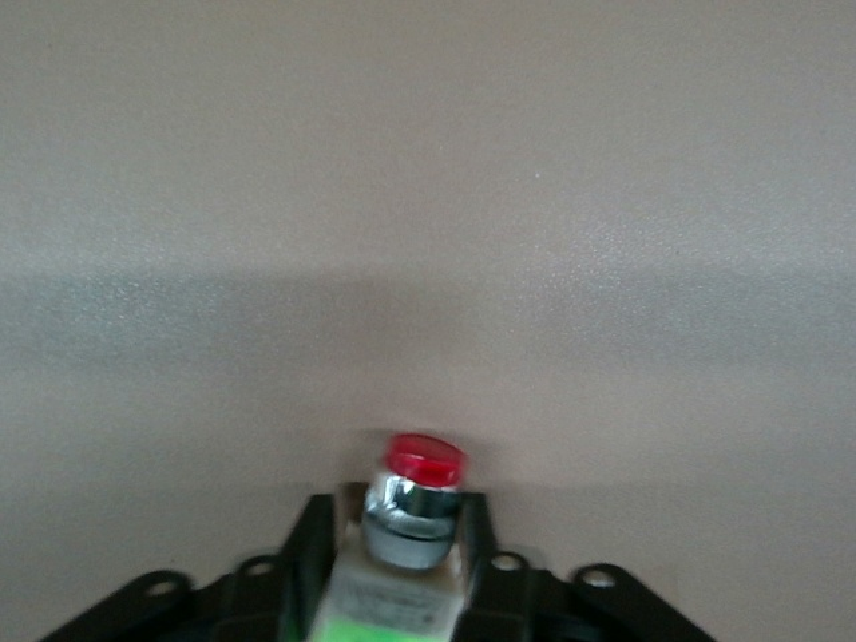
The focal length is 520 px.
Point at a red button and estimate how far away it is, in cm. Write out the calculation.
Location: (425, 460)
Opposite edges: (388, 448), (463, 473)
Apparent size = √((463 − 388)² + (473 − 448)²) = 79 px
Physical size ≈ 2.3 cm
Distance from the camera = focal length × physical size / apparent size = 520 × 2.3 / 79 = 15.1 cm
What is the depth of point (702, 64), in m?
0.16
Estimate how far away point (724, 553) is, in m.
0.17
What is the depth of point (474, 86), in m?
0.16
